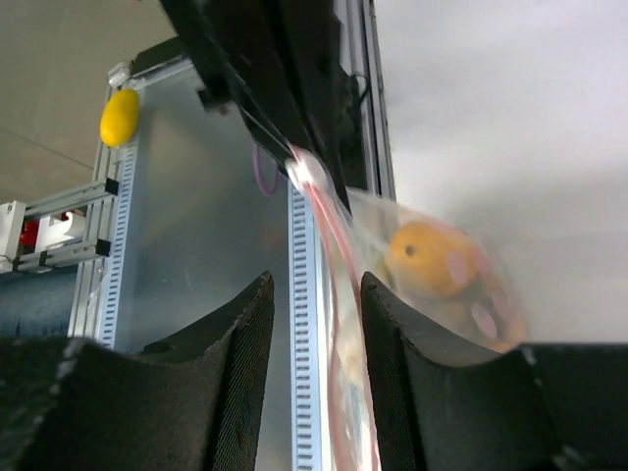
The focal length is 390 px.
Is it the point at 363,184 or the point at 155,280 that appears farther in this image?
the point at 155,280

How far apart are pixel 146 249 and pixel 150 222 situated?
0.053 m

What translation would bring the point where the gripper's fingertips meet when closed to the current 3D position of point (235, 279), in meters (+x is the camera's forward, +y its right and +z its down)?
(0.441, -0.125, 0.045)

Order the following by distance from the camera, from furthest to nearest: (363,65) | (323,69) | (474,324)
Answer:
(363,65)
(474,324)
(323,69)

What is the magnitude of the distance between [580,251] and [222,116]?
597 mm

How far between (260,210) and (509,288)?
1.209 feet

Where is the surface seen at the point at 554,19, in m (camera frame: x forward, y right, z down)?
(0.482, 0.301, -0.279)

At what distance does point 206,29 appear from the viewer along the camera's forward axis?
0.149 metres

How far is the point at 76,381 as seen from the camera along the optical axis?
0.035 meters

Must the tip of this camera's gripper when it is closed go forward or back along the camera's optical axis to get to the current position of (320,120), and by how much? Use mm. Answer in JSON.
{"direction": "forward", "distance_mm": 27}

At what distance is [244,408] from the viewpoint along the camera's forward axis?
0.301 feet

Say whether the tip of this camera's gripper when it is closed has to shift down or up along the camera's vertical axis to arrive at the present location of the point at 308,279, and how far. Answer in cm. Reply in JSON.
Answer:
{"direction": "down", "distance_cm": 3.9}

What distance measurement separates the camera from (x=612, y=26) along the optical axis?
1.474 feet

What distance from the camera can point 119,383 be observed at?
42mm

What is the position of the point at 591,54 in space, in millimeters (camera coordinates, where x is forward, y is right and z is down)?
(451, 325, -219)

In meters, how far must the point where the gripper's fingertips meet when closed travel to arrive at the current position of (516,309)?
0.346

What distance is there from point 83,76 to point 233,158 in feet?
2.851

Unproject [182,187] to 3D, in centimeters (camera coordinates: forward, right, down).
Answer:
(70.3, -25.0, -9.3)

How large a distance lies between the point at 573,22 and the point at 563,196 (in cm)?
23.2

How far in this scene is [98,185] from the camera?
2.562ft

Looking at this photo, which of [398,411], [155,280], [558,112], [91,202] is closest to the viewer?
[398,411]

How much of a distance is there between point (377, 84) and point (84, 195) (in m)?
0.634

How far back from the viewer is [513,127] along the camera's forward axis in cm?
46.9

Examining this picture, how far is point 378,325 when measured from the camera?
107 millimetres

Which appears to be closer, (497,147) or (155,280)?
(497,147)

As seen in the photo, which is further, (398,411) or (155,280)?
(155,280)

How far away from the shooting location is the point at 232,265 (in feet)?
1.974
